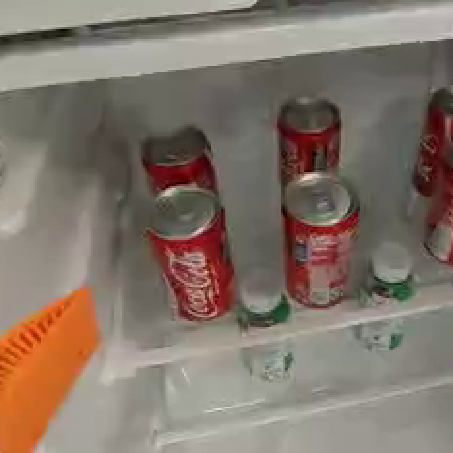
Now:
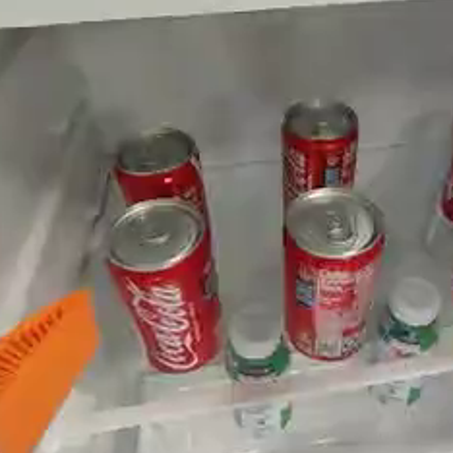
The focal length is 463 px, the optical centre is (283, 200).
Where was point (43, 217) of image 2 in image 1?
[89, 202]
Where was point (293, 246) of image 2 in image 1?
[289, 218]
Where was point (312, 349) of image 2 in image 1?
[306, 298]
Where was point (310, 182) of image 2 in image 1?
[302, 167]
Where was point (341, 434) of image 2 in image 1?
[335, 375]
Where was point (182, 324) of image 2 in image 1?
[206, 281]
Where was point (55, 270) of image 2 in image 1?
[101, 242]
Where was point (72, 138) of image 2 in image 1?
[103, 134]
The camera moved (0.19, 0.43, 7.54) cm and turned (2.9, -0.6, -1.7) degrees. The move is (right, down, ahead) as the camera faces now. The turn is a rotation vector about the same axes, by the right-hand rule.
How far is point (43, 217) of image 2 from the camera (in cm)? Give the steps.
Match in image 1: (89, 202)
Lens distortion: small
Corrected for the turn = (89, 202) rotated by (-2.9, 0.6, 1.7) degrees = (94, 220)
Disparity in x = 94 - 43 = 51 px
Pixels from centre = 94 - 283 = -189 px
Depth = (focal length × move right - pixels from centre × move ahead) / disparity = (463 × 0.19 - (-189) × 7.54) / 51 = (87.97 - (-1425.06)) / 51 = 1513.03 / 51 = 29.7 cm
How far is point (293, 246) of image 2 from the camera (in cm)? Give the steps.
Match in image 1: (289, 218)
Lens distortion: small
Corrected for the turn = (289, 218) rotated by (-2.9, 0.6, 1.7) degrees = (293, 242)
Disparity in y = 242 - 246 = -4 px, too small to triangulate
Depth by eye ≈ 25.0 cm
